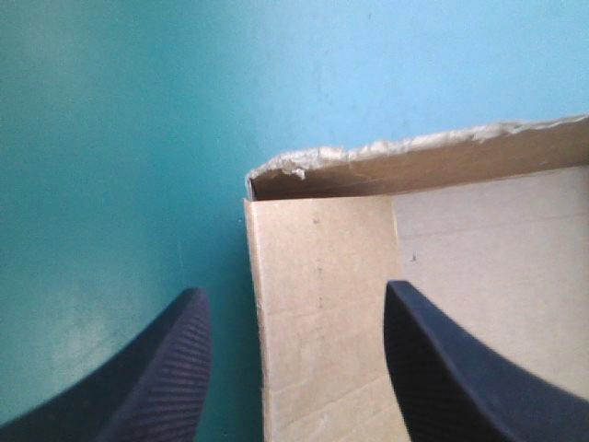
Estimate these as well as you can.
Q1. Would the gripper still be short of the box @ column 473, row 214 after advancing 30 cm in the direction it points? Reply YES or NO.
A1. NO

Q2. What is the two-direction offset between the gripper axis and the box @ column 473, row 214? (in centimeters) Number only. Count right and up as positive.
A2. +11.7, -4.1

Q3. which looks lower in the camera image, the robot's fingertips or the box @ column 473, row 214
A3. the robot's fingertips

